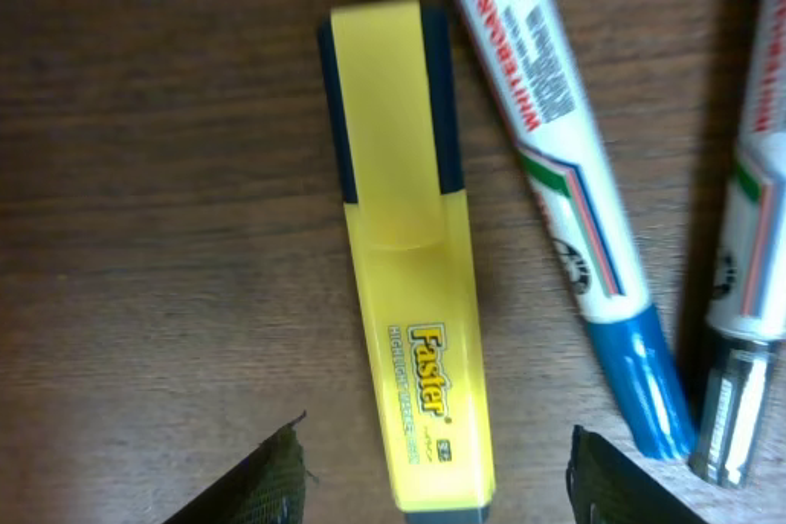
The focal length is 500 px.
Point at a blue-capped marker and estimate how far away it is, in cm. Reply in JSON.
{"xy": [513, 25], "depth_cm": 8.7}
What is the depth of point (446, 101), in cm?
9.1
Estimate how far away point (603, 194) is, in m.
0.095
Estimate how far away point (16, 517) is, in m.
0.143
